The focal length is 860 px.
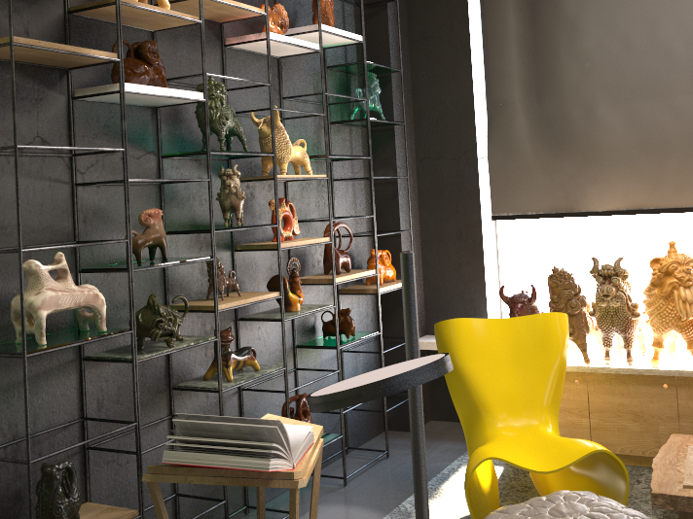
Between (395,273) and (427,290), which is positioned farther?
(427,290)

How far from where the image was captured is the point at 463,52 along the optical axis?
5.46 meters

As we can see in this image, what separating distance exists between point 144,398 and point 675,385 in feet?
8.63

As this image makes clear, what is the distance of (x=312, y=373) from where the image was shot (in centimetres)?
487

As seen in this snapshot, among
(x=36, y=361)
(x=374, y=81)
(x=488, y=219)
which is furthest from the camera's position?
(x=488, y=219)

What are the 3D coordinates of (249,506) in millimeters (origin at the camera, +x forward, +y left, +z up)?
(4301, 462, -1179)

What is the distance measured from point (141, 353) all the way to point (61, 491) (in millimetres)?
564

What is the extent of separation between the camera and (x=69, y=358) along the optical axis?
11.0ft

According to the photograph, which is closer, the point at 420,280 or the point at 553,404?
the point at 553,404

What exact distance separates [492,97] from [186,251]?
2427 millimetres

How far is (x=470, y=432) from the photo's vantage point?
163 inches

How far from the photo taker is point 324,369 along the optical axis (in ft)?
15.2

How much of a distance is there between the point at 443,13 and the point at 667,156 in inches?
66.9

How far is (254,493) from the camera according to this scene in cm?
438

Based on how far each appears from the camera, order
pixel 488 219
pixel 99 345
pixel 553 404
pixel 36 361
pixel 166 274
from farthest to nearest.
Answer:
pixel 488 219, pixel 553 404, pixel 166 274, pixel 99 345, pixel 36 361

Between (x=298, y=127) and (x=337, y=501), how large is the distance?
6.45 feet

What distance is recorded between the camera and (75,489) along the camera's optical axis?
3140mm

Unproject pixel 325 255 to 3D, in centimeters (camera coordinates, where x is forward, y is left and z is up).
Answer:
(473, 11, 3)

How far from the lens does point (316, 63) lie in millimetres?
4945

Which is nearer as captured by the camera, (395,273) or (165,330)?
(165,330)

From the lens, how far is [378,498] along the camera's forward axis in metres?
4.43

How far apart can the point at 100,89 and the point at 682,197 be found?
333 centimetres

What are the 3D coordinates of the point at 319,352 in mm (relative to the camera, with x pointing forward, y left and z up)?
(4936, 149, -517)
